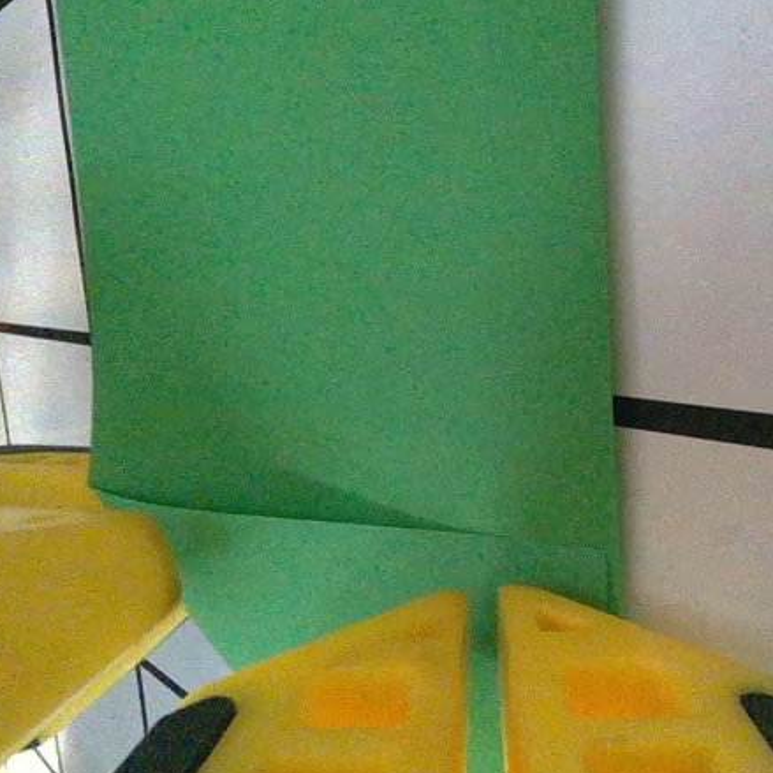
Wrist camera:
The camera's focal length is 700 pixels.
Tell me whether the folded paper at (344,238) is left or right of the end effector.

left

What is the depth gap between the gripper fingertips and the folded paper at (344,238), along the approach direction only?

3.7 centimetres

